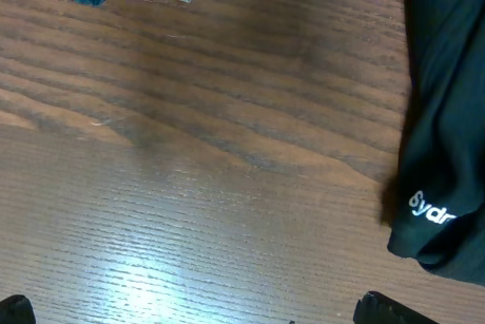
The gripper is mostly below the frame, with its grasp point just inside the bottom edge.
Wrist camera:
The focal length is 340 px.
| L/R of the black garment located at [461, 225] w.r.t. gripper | right |
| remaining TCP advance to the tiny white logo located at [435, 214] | 0.085m |
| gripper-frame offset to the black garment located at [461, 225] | right by 0.147m, then down by 0.027m, then forward by 0.089m |
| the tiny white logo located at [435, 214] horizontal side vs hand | right |
